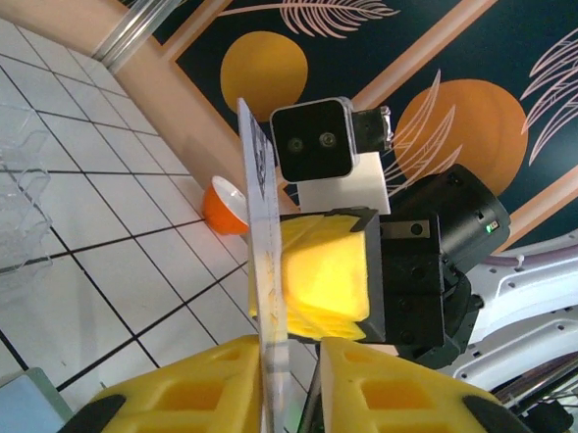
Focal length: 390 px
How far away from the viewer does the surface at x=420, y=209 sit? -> 26.2 cm.
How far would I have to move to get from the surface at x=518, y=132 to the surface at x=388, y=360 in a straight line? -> 73.2 cm.
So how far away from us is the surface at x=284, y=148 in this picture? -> 21.4 cm.
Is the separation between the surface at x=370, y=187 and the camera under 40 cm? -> Yes.
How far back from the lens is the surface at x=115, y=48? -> 79.0 cm.
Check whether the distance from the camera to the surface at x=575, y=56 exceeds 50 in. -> No.
